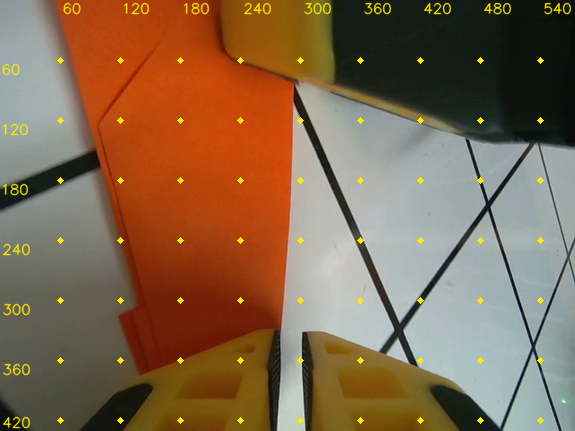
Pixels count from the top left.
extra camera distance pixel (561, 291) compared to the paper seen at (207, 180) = 0.170 m
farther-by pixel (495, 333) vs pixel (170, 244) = 0.105 m
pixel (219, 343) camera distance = 0.089 m
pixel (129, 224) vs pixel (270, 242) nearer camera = Pixel (129, 224)
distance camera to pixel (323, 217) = 0.116 m
